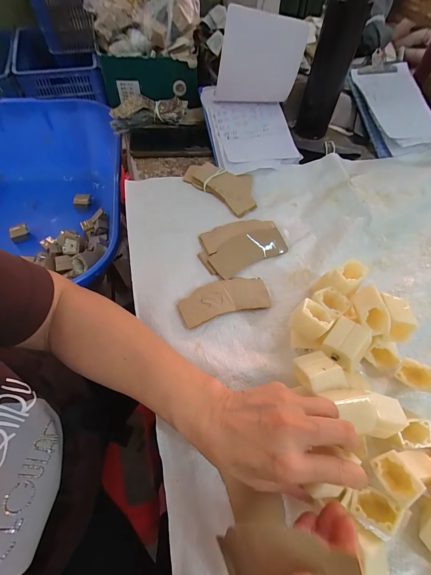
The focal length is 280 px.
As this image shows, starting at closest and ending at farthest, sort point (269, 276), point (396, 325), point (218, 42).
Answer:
point (396, 325) < point (269, 276) < point (218, 42)

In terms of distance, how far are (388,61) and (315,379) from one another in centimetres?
77.9

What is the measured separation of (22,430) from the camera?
227 millimetres

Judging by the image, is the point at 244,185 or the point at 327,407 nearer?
the point at 327,407

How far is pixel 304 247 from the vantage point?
40.5 centimetres

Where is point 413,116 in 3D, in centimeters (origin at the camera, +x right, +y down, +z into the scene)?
(40.3, -34.4, 56.9)

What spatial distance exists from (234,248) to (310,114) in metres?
0.40

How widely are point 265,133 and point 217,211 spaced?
0.618 feet

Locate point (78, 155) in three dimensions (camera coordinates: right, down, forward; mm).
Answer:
(-384, -370, 816)

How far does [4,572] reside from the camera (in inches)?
8.10

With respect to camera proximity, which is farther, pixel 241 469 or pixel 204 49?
pixel 204 49

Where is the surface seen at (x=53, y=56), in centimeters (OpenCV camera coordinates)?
(-83.2, -118.5, 152.5)

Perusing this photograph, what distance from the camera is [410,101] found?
0.58 meters

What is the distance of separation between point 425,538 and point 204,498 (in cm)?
18.8

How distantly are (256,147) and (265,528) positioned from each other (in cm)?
50.7

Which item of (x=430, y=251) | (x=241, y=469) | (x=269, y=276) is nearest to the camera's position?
(x=241, y=469)

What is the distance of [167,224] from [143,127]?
250 millimetres

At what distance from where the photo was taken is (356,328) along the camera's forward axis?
0.846 ft

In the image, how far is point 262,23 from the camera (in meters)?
0.37

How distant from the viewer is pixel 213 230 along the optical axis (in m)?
0.41

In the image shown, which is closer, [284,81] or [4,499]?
[4,499]

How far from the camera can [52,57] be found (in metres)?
1.53

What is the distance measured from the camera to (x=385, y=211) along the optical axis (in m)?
0.43
